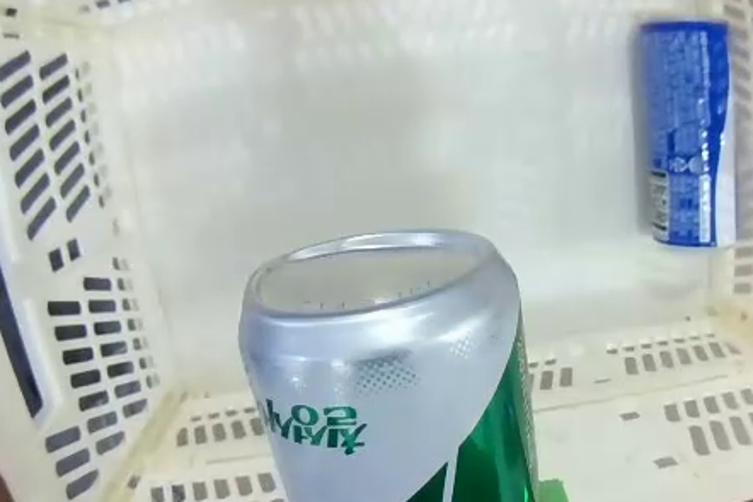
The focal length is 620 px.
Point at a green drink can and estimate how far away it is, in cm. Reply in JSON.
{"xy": [384, 344], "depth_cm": 8.8}
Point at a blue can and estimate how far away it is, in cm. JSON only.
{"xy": [685, 53], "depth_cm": 28.6}
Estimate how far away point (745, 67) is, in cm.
29.4
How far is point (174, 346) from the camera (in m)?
0.375
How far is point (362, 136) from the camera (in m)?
0.340
